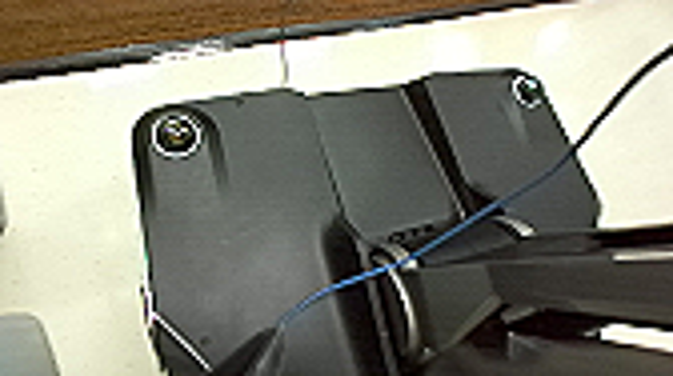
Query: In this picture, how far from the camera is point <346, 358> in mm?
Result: It's roughly 397mm from the lens.
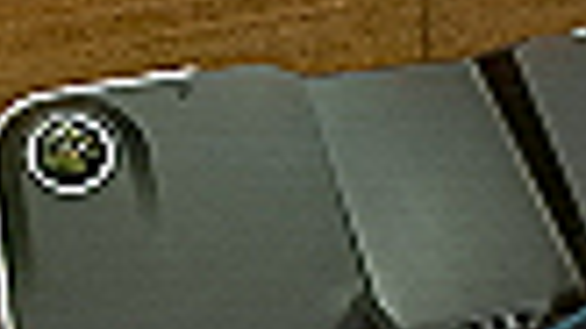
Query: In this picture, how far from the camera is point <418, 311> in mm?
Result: It's roughly 458mm from the lens.
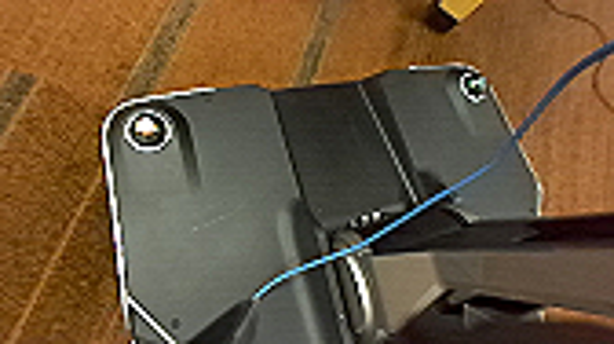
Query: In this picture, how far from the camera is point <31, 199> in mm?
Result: It's roughly 598mm from the lens.
